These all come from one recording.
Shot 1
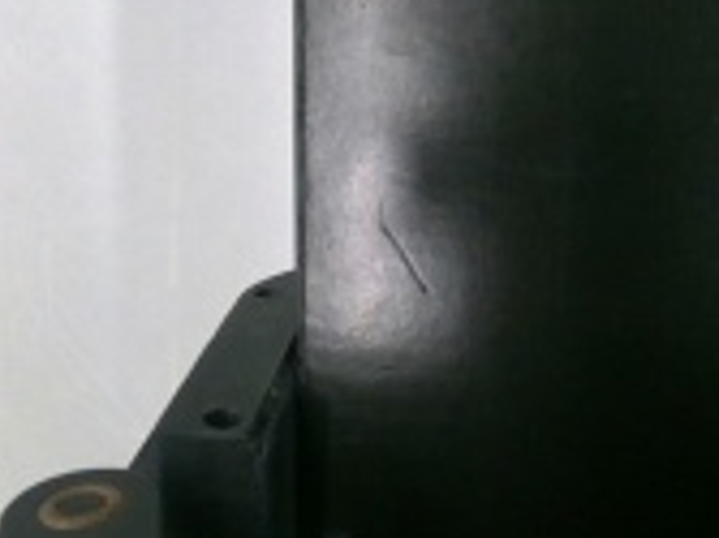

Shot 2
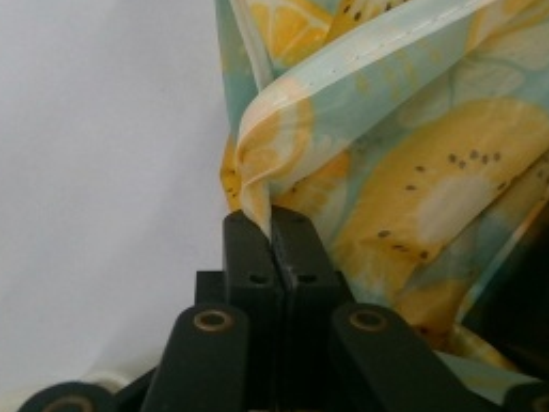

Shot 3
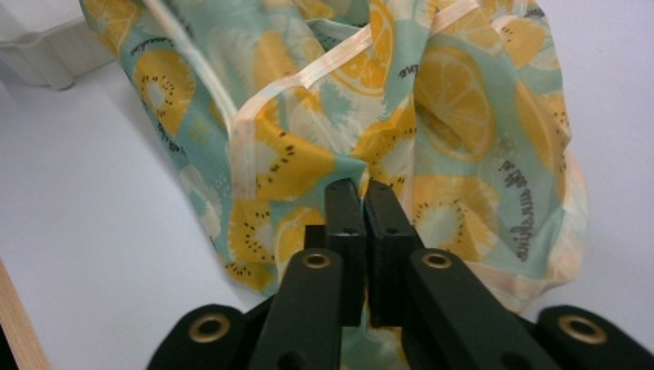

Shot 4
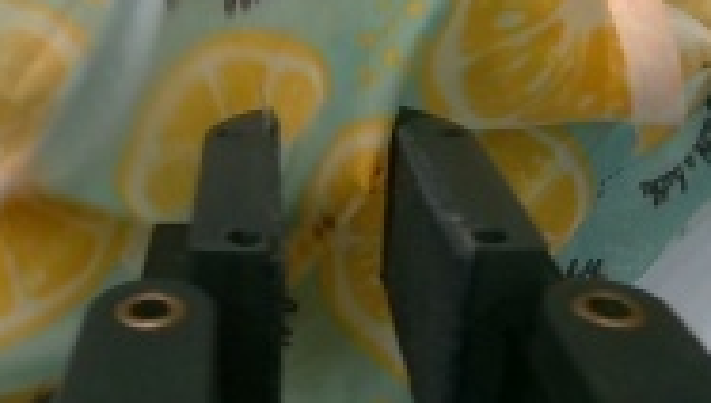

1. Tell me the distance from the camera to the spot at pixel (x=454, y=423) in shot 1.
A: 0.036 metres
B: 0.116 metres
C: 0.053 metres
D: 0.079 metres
D
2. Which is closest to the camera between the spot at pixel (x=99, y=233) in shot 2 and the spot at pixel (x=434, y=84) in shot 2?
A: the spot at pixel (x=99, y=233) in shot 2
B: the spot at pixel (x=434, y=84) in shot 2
B
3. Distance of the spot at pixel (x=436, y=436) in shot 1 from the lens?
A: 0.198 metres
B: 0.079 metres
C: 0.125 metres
B
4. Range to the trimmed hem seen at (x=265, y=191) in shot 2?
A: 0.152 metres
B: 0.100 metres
B
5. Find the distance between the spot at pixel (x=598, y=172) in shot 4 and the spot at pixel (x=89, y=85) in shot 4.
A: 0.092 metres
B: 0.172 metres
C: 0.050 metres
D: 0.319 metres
A
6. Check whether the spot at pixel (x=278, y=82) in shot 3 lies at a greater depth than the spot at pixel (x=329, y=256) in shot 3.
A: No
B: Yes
B
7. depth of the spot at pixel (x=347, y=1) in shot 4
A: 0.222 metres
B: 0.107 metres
B
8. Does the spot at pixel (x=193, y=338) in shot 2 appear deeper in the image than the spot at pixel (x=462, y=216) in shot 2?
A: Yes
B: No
B
